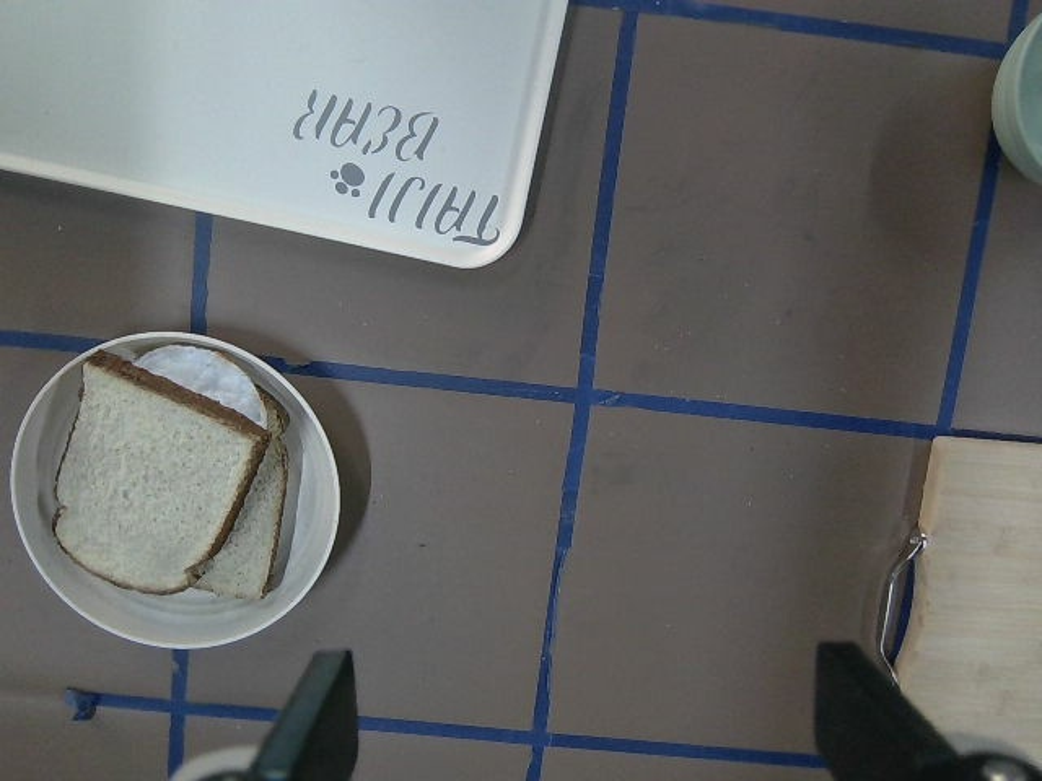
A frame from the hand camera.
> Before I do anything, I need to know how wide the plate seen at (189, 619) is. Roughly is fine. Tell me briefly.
Somewhere near 20 cm.
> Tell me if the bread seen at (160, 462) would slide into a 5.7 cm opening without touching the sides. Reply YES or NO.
NO.
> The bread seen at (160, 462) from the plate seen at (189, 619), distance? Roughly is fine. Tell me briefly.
Close to 12 cm.
